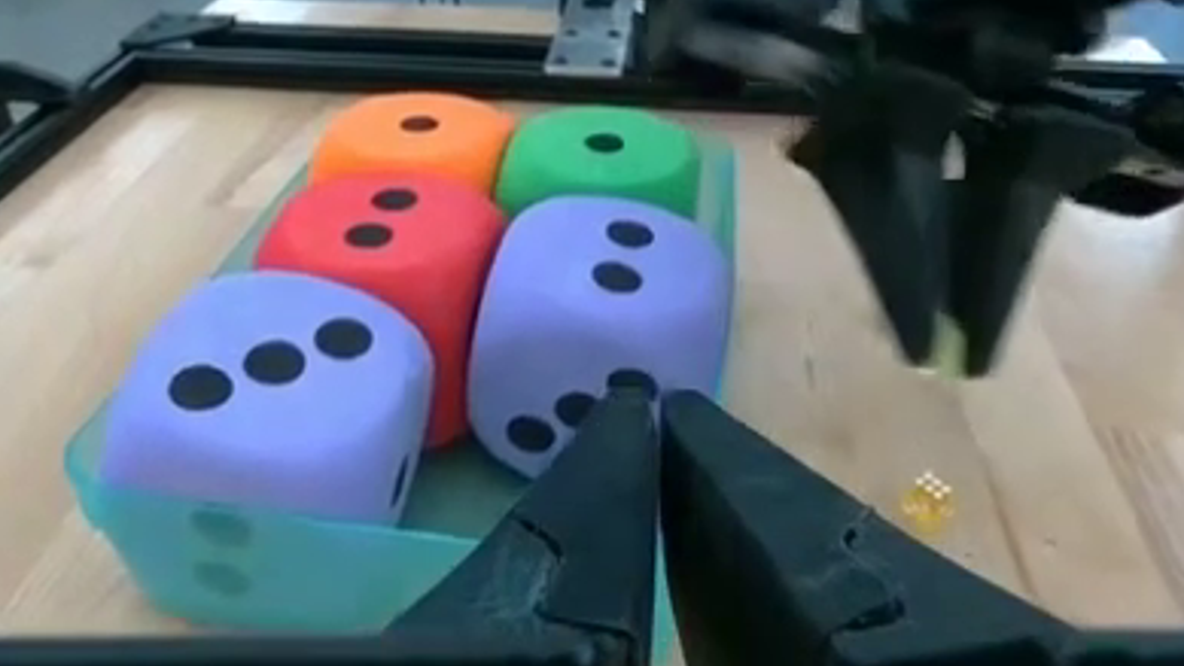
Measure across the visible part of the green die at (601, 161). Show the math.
Physical span ≈ 7.9 cm
Opposite edges: (504, 160), (701, 163)
Span in pixels = √((701 - 504)² + (163 - 160)²) = 197 px
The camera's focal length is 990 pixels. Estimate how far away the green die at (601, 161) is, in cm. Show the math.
Distance from the camera = focal length × physical span / span in pixels = 990 × 7.9 / 197 = 39.7 cm
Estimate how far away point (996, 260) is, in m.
0.28
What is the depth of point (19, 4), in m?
3.31
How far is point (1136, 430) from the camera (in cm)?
38.5
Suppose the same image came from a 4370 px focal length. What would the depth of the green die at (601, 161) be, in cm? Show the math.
Distance from the camera = focal length × physical span / span in pixels = 4370 × 7.9 / 197 = 175.2 cm
